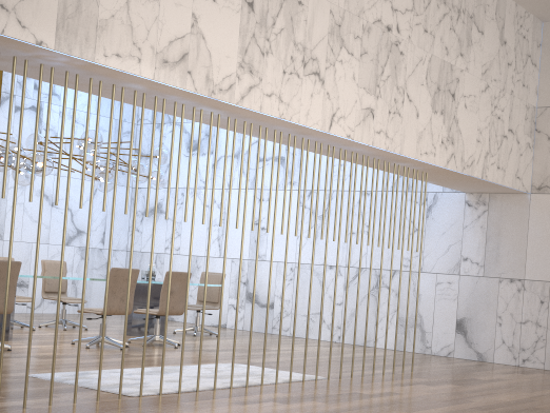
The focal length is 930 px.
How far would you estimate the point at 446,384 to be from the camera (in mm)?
10387

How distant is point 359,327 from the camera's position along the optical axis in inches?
593

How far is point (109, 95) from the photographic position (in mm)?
8007

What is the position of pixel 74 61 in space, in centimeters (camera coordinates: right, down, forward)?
(-144, -104, 671)

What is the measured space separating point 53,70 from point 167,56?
0.97m

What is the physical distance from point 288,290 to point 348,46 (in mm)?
7163

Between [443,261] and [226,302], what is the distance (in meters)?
4.26

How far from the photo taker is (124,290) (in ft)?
37.3

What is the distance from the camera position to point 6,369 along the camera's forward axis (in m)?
8.57

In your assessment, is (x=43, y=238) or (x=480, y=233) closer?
(x=480, y=233)

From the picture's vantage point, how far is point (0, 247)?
15758 millimetres

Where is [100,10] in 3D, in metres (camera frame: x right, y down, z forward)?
(-1.25, -1.41, 6.72)

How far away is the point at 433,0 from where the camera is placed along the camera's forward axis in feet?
36.0

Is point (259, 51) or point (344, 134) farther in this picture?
point (344, 134)

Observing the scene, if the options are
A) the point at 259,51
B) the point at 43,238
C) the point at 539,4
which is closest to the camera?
the point at 259,51

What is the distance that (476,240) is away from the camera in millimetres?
14071

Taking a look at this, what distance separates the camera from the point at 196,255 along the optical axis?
56.4 ft

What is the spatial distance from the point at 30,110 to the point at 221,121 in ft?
26.9

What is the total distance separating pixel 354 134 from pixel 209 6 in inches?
99.1

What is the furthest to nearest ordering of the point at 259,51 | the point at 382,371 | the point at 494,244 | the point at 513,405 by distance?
the point at 494,244 → the point at 382,371 → the point at 513,405 → the point at 259,51

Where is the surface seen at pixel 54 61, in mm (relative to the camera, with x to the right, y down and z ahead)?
(-1599, -1047, 6758)

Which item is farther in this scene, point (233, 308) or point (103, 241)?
point (103, 241)

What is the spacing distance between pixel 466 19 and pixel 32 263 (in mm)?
8733
